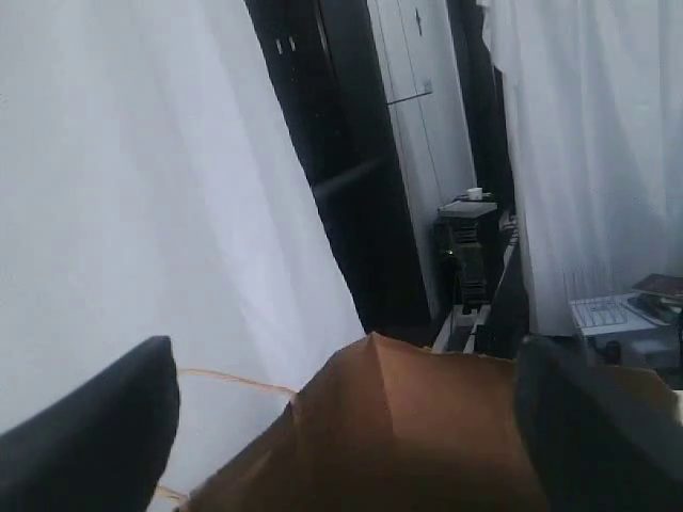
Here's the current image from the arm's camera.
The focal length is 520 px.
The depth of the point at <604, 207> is 198.2 cm.
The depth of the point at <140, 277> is 56.5 cm.
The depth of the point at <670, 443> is 7.5 cm.
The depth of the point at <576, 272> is 207.9 cm.
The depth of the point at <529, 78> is 193.5 cm.
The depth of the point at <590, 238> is 202.9 cm.
